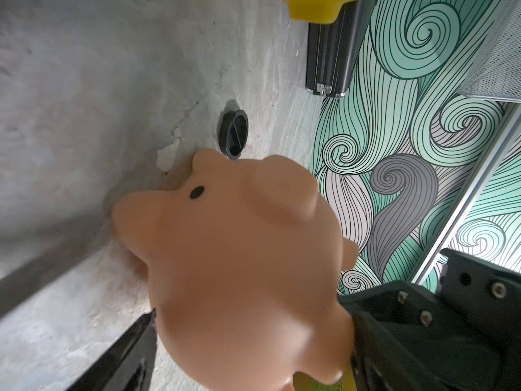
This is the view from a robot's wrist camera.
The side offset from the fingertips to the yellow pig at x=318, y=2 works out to 3.5cm right.
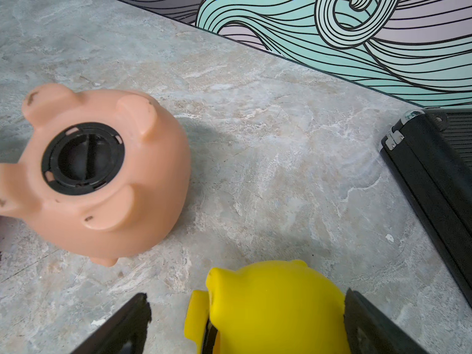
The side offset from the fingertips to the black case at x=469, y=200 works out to 20.9cm right.
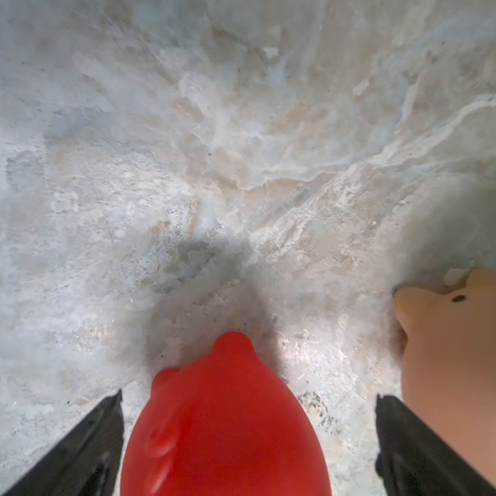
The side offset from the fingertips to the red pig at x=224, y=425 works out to 1.0cm left.
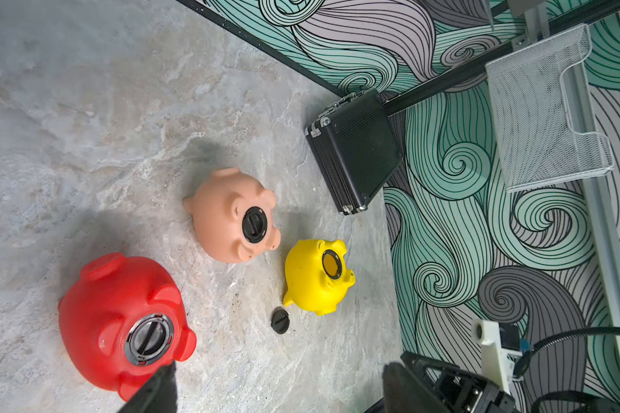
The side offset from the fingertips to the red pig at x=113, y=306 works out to 13.8cm left.
